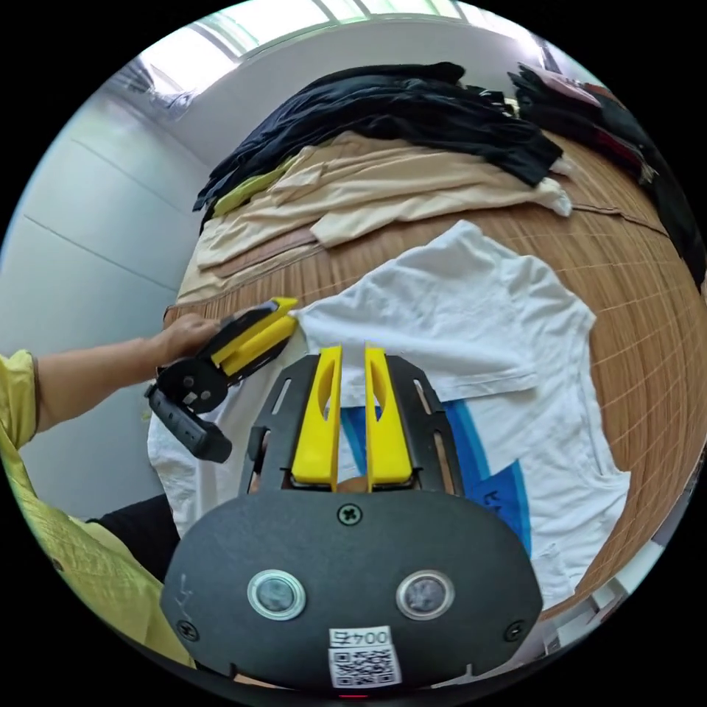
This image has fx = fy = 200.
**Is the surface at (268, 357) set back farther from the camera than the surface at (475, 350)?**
Yes.

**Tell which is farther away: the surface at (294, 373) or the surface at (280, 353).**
The surface at (280, 353), it's more distant.

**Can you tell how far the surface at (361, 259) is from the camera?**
303 mm from the camera.

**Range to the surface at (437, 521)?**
The surface at (437, 521) sits about 42 mm away.

